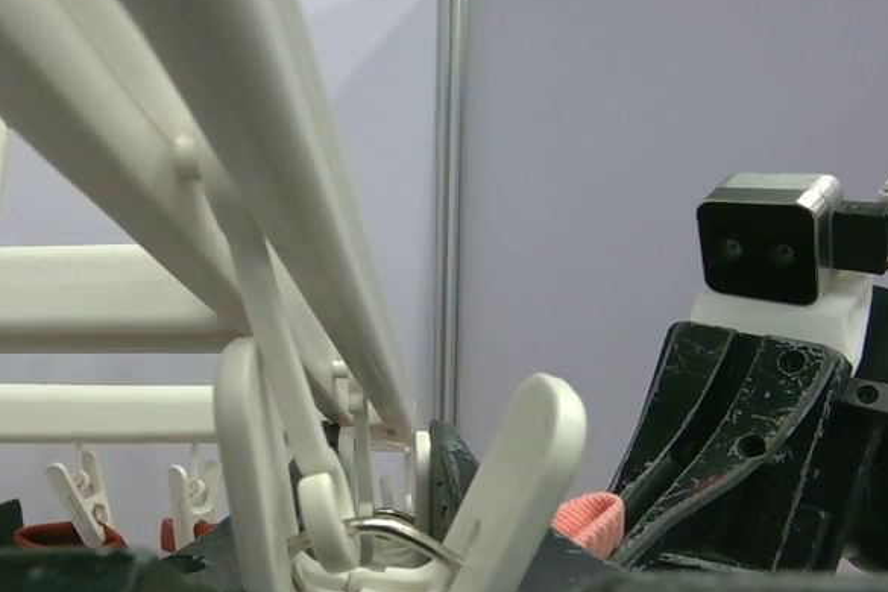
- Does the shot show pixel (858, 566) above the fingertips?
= no
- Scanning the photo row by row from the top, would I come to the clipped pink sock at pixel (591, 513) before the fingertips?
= no
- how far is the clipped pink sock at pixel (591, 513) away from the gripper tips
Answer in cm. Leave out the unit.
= 7.0
